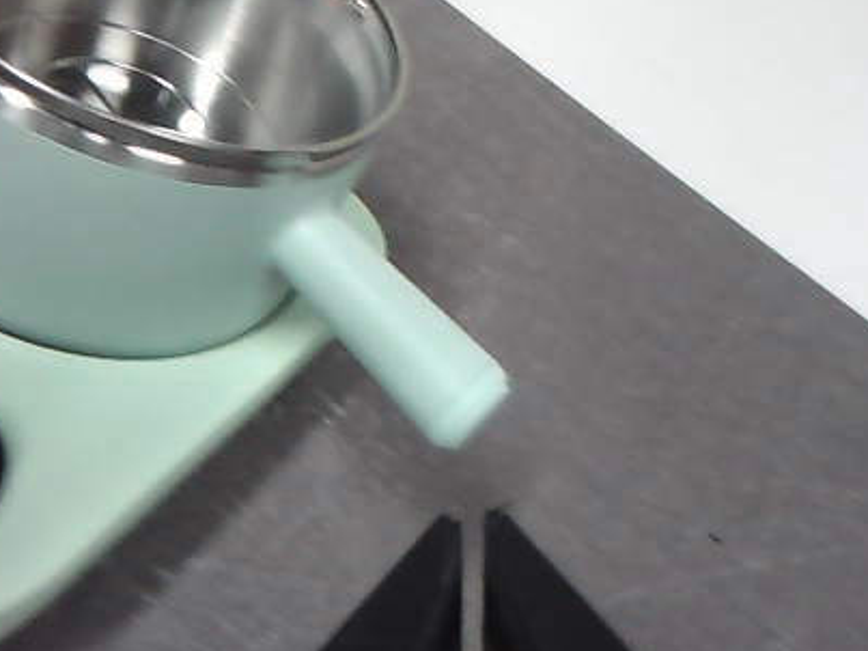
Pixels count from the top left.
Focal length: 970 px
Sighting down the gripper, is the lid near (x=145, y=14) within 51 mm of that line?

Nope

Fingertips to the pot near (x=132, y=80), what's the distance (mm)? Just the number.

282

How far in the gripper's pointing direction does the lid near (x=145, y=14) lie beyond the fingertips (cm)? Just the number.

24.7

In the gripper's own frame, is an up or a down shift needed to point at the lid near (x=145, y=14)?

up

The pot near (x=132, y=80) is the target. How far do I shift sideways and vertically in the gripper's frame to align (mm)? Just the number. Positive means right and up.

(-121, 23)

